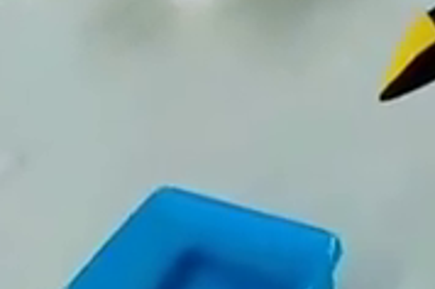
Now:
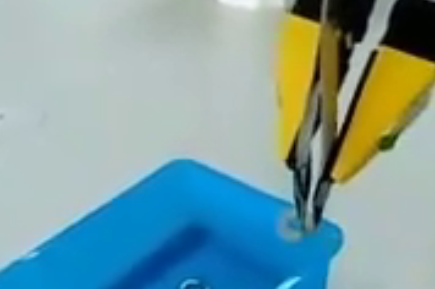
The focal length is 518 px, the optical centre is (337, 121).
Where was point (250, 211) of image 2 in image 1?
[241, 229]
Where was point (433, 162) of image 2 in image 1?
[419, 129]
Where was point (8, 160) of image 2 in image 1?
out of view
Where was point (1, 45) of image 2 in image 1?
out of view
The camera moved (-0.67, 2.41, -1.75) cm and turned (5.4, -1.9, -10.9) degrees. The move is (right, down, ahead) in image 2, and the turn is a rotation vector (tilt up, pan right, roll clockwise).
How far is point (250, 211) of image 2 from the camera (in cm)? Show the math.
In image 1: (241, 229)
Lens distortion: small
With the camera's turn undone = (241, 229) rotated by (-5.4, 1.9, 10.9) degrees = (233, 261)
Parallax in y = 261 - 211 = 50 px
Pixels from centre = 261 - 121 = 140 px
Depth = (focal length * move down - pixels from centre * move ahead) / parallax = (518 * 2.41 - 140 * (-1.75)) / 50 = (1248.38 - (-245)) / 50 = 1493.38 / 50 = 29.9 cm
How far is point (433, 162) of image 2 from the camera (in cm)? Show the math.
In image 1: (419, 129)
Lens distortion: small
With the camera's turn undone = (419, 129) rotated by (-5.4, 1.9, 10.9) degrees = (430, 195)
Parallax in y = 195 - 162 = 33 px
Pixels from centre = 195 - 121 = 74 px
Depth = (focal length * move down - pixels from centre * move ahead) / parallax = (518 * 2.41 - 74 * (-1.75)) / 33 = (1248.38 - (-129.5)) / 33 = 1377.88 / 33 = 41.8 cm
